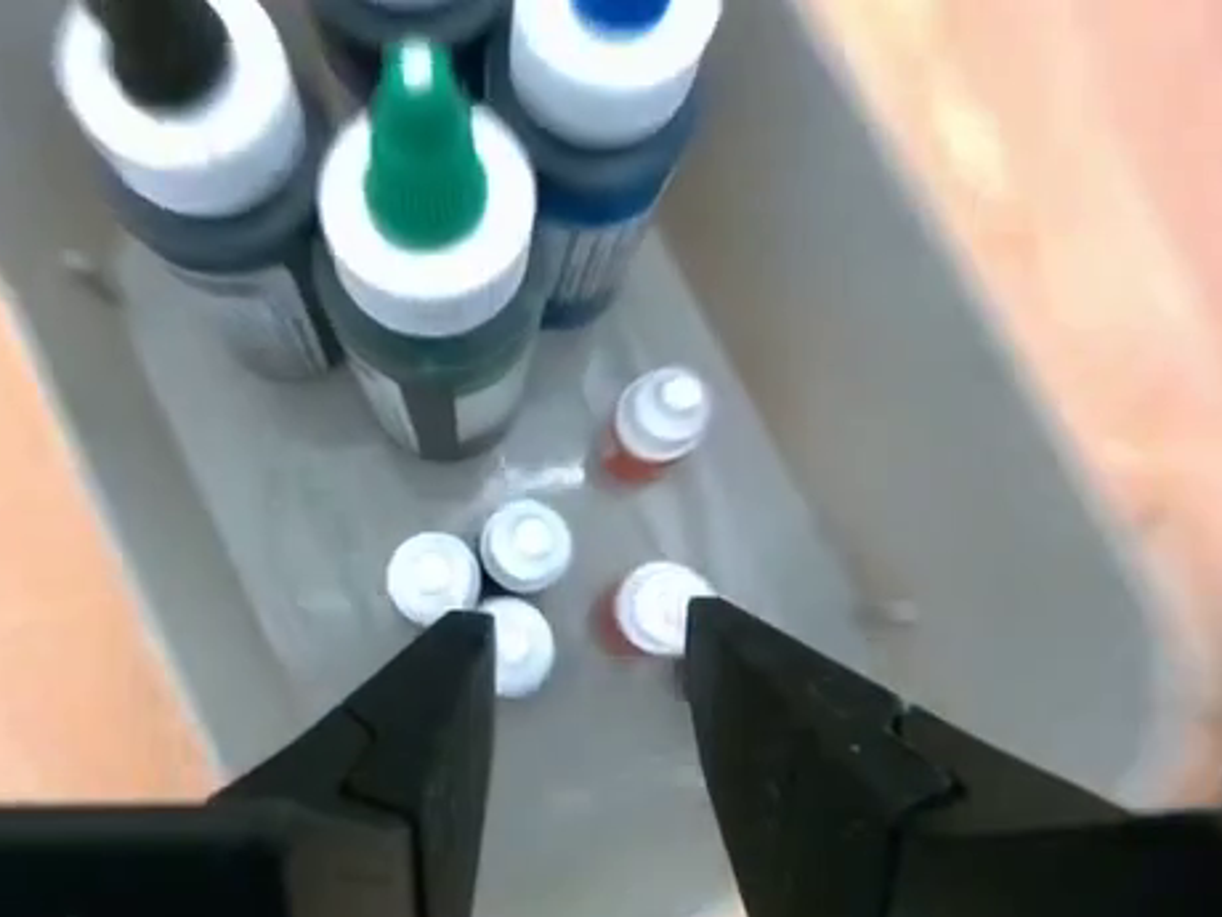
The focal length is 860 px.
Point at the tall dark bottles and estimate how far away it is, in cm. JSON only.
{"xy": [421, 243], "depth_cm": 10.3}
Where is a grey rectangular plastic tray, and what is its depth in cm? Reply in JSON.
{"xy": [931, 506], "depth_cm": 15.8}
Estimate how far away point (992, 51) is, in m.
0.23
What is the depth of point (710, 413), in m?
0.20
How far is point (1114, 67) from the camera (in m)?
0.23
